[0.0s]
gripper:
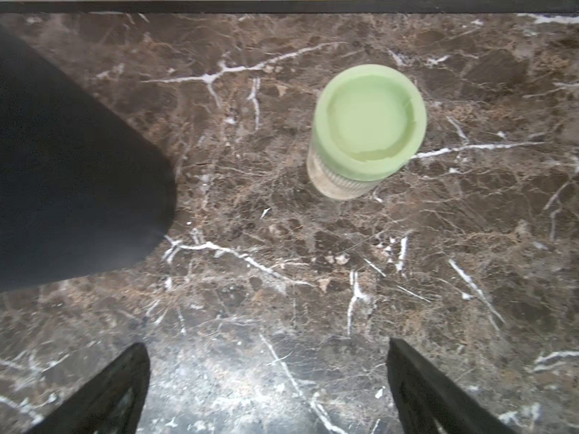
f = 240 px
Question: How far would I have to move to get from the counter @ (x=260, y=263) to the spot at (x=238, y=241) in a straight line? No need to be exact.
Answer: 0.04 m

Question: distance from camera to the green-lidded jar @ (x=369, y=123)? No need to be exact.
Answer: Somewhere near 0.19 m.

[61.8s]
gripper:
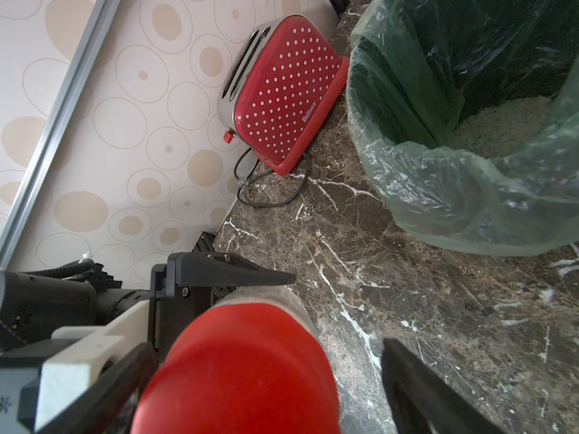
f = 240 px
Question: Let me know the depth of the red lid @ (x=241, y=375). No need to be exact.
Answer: The depth is 0.07 m.

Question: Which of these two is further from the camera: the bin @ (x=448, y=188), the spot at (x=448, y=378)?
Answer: My answer is the spot at (x=448, y=378).

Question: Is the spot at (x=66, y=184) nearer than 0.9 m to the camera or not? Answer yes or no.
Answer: yes

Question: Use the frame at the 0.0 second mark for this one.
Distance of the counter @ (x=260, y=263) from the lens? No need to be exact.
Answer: 0.31 m.

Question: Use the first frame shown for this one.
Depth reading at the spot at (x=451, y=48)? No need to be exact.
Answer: Its depth is about 0.33 m.

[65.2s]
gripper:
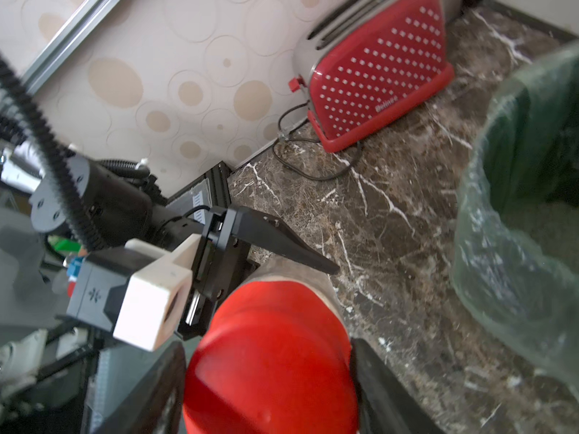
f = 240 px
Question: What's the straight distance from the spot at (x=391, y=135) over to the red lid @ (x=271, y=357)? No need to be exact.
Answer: That's roughly 0.54 m.

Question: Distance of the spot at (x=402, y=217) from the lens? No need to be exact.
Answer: Approximately 0.46 m.

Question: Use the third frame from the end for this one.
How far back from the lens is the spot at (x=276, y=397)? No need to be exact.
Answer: Around 0.29 m.

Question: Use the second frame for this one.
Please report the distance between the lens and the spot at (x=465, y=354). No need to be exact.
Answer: The camera is 0.31 m from the spot at (x=465, y=354).

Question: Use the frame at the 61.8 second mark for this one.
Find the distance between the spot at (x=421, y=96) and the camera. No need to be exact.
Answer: It's 0.28 m away.

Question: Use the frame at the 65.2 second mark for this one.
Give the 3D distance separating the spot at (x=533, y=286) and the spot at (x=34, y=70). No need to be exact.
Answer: About 0.75 m, straight-line.

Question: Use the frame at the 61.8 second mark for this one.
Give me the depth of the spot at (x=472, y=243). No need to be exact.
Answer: It's 0.15 m away.

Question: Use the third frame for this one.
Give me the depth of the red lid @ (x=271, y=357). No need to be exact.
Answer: Close to 0.08 m.

